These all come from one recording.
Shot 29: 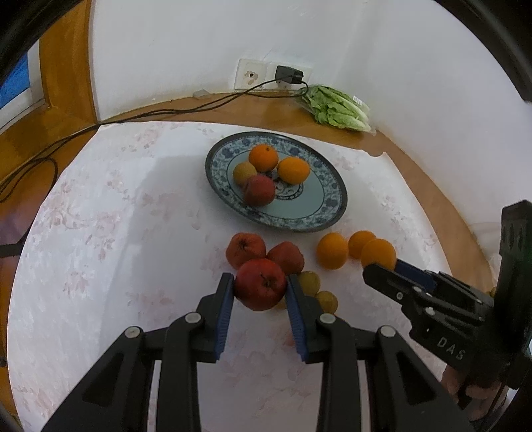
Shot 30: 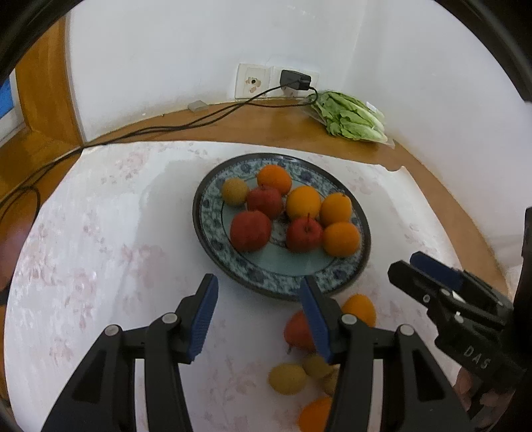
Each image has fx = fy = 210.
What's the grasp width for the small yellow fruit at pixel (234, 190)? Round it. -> ~2 centimetres.
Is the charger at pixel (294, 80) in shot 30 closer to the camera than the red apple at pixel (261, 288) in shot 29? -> Nope.
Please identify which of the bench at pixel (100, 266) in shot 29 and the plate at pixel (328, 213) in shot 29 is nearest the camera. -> The bench.
